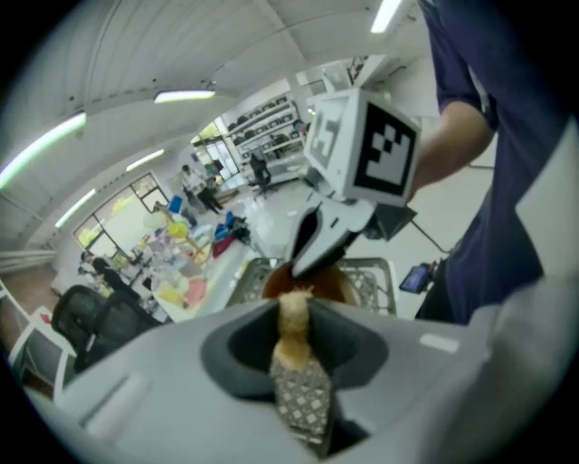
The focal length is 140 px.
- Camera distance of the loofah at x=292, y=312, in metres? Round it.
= 0.09
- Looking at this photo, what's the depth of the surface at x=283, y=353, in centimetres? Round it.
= 8
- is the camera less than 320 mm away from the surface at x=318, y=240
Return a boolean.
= True
